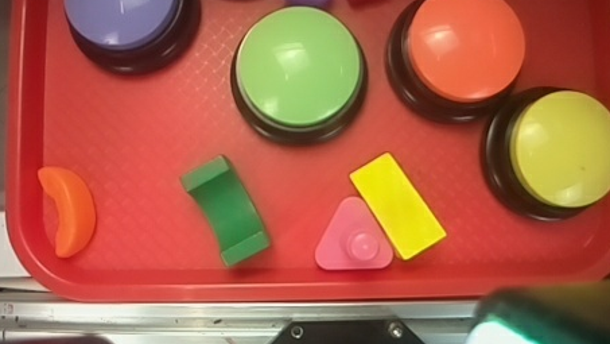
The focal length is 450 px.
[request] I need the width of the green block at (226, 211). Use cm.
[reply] 2.8 cm or so.
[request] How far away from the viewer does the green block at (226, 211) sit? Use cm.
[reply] 26.2 cm, roughly.
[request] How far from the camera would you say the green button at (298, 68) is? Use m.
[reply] I'd say 0.254 m.
